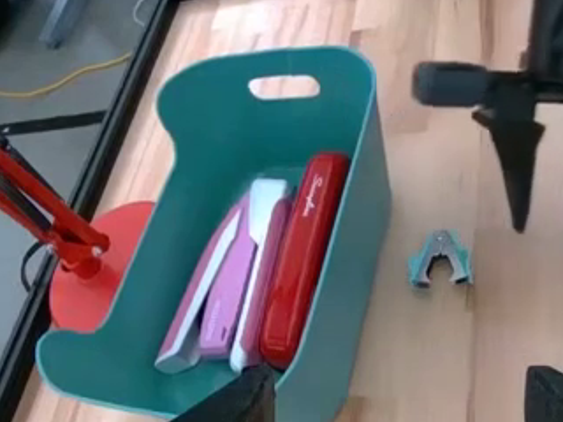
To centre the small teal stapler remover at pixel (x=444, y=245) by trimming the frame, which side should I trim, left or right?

left

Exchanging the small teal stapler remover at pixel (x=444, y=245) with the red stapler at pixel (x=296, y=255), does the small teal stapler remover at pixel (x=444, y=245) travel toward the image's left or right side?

left

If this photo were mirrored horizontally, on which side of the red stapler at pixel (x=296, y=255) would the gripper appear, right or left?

left

